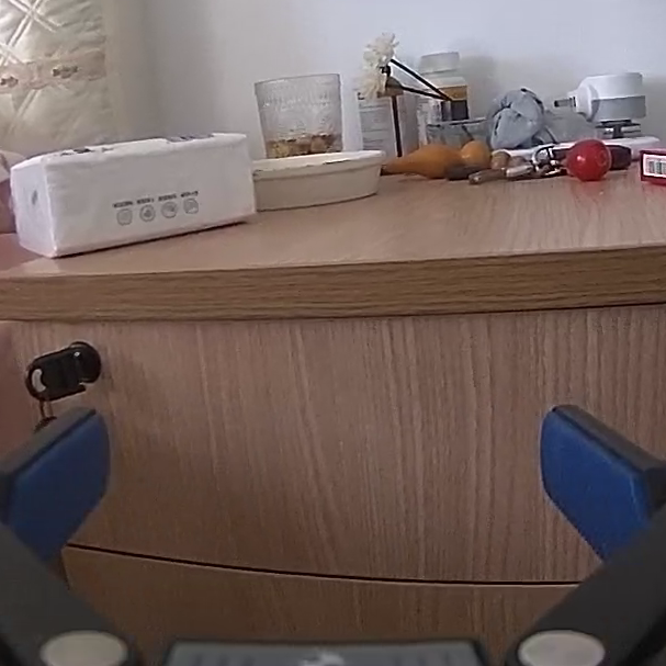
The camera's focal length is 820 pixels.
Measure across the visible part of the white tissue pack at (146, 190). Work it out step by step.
Real size ≈ 15.0 cm
Endpoints: (14, 210), (251, 176)
Apparent size = √((251 - 14)² + (210 - 176)²) = 239 px
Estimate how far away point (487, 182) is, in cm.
59.2
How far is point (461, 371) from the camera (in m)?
0.355
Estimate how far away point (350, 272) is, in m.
0.354
